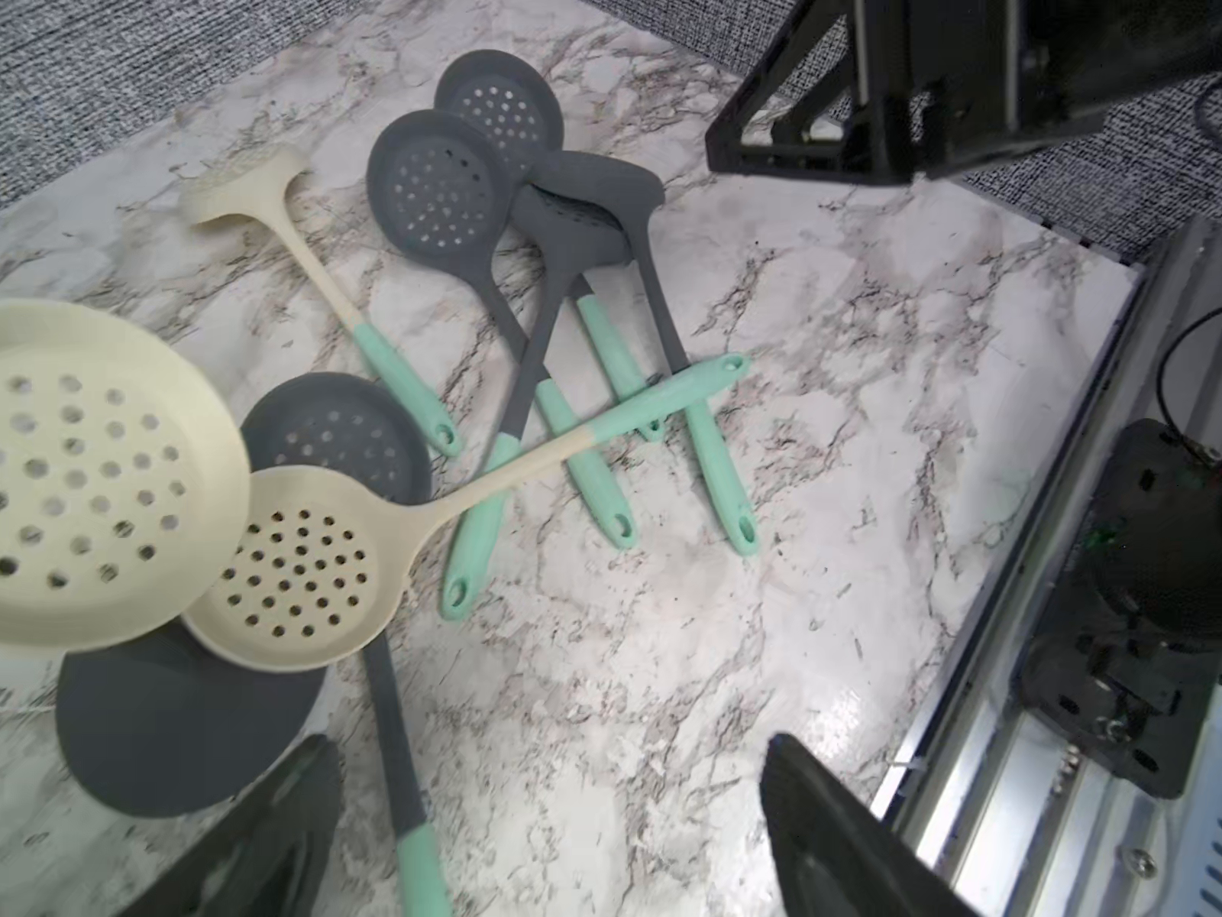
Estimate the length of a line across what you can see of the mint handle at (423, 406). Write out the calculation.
Physical size ≈ 10.4 cm
Endpoints: (361, 325), (458, 453)
Size in the image = √((458 − 361)² + (453 − 325)²) = 161 px
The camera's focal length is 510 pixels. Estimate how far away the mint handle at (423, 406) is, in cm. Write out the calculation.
Depth = focal length × physical size ÷ size in the image = 510 × 10.4 ÷ 161 = 32.9 cm
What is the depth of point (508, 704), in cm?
25.9
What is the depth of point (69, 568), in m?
0.165
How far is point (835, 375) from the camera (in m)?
0.336
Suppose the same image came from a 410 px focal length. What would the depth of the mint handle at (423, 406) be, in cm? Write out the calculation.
Depth = focal length × physical size ÷ size in the image = 410 × 10.4 ÷ 161 = 26.5 cm
